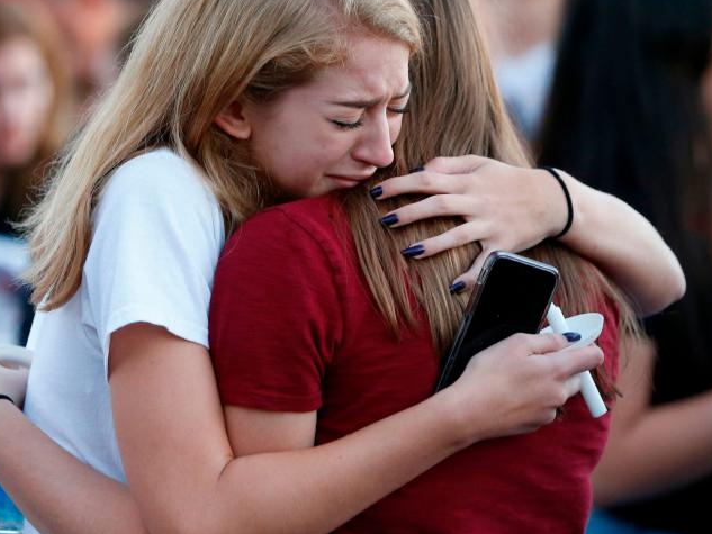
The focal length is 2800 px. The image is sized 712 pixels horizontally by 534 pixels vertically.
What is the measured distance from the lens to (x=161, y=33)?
12.4ft

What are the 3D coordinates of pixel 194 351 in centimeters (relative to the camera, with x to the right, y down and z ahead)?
(-20, 10, 340)

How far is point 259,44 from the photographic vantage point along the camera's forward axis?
141 inches

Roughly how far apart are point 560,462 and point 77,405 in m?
0.65

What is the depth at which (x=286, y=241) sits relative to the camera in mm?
3407

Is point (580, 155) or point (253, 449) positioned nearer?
point (253, 449)

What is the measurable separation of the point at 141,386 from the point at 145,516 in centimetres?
17

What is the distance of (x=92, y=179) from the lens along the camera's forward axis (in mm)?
3686

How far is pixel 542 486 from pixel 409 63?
2.07ft

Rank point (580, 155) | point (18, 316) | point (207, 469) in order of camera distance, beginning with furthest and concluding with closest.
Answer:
1. point (18, 316)
2. point (580, 155)
3. point (207, 469)

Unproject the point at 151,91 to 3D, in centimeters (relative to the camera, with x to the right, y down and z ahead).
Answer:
(-27, -24, 375)

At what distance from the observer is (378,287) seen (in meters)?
3.43

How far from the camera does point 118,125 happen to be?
12.4ft

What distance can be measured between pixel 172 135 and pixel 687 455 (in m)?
2.13

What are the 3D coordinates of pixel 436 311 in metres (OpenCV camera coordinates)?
(0.10, 0.06, 3.52)

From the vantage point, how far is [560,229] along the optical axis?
3884 millimetres

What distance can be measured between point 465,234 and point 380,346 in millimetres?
277

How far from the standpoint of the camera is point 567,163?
5910 millimetres

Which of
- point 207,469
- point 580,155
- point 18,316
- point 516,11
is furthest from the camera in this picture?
point 516,11

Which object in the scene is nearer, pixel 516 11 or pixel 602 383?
pixel 602 383

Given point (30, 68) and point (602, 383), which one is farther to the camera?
point (30, 68)

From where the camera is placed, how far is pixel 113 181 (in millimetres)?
3603

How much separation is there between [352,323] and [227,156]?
1.48ft
